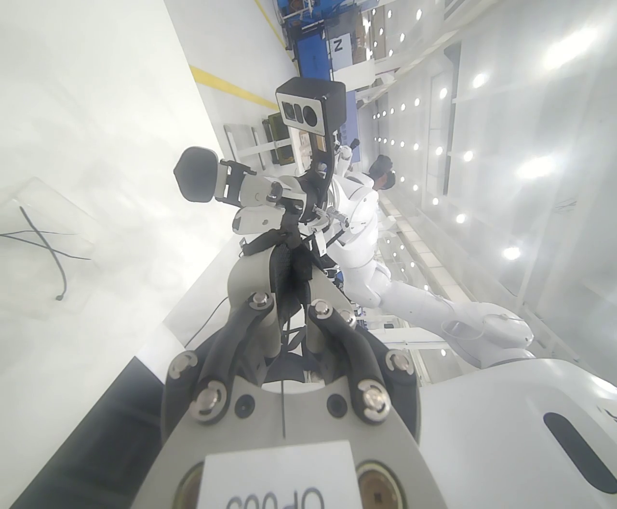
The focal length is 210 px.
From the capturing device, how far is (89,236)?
0.859ft

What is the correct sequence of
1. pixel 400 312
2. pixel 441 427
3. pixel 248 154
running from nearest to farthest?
pixel 441 427, pixel 400 312, pixel 248 154

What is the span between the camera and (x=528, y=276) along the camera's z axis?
3.676 meters

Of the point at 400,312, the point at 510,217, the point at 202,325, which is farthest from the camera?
the point at 510,217

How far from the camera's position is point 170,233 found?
0.383 meters

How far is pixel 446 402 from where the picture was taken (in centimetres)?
33.0

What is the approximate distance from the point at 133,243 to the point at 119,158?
124mm

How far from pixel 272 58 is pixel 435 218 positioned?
5109mm

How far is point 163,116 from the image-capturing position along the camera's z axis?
399 millimetres

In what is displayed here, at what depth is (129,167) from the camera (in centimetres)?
32.4

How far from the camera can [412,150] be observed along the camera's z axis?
617.3cm

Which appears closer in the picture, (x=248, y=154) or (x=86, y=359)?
(x=86, y=359)

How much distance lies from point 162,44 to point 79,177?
0.347 meters

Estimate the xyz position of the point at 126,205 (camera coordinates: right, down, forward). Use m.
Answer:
(-0.246, -0.068, 0.311)

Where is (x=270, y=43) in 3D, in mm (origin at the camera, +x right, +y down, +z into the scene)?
(-452, -3607, 3711)

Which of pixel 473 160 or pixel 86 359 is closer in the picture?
pixel 86 359

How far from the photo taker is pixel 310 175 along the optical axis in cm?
27.5

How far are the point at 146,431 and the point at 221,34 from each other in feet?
10.028

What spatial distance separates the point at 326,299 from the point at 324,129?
0.545ft

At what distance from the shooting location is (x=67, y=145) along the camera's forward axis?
252 millimetres

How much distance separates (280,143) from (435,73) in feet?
17.843

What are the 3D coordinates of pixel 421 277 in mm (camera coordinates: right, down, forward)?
(3277, 646, 5651)
